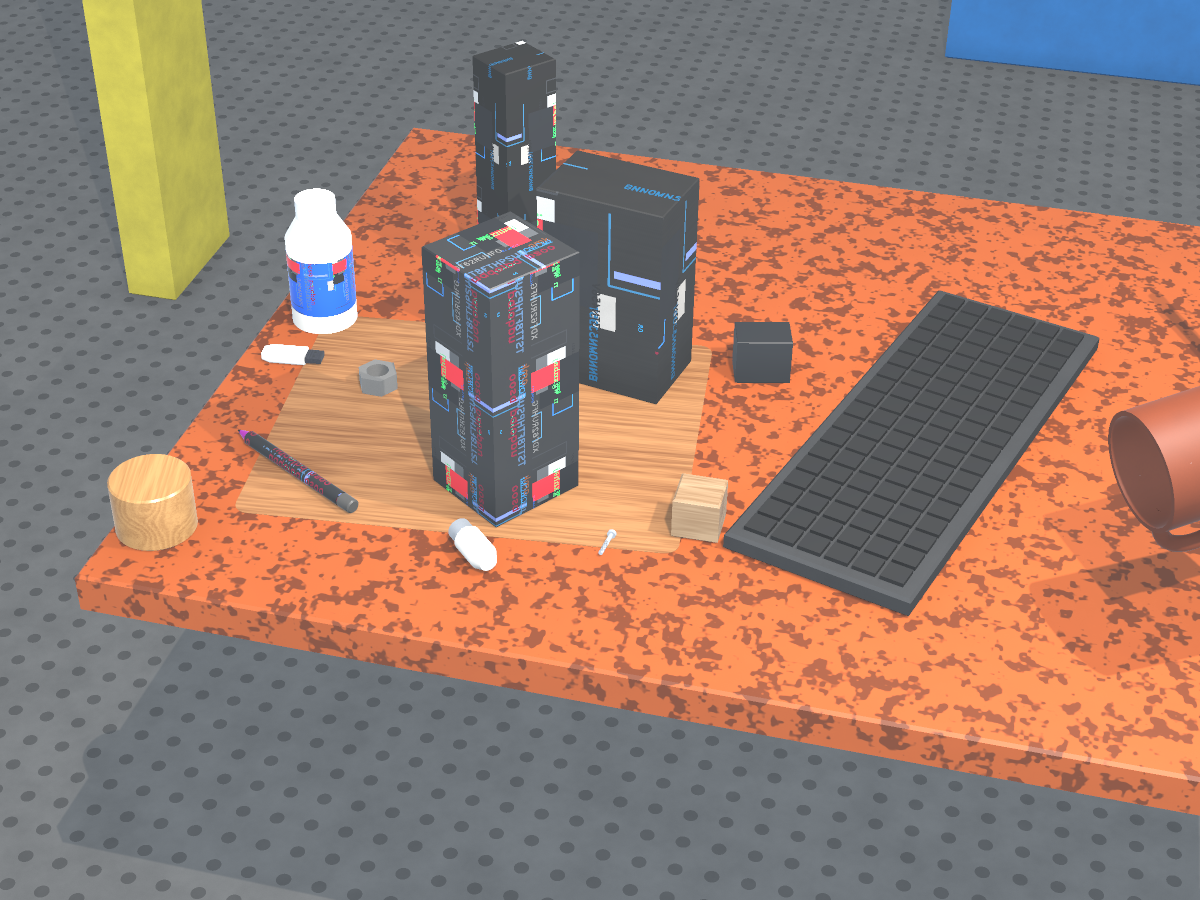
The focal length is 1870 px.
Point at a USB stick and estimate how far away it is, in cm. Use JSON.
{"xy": [291, 354], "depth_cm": 137.7}
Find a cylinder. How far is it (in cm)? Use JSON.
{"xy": [152, 502], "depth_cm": 118.0}
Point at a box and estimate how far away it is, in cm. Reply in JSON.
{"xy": [627, 268], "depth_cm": 128.9}
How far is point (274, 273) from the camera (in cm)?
285.2
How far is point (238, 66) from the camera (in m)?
3.46
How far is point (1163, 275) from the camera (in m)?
1.50
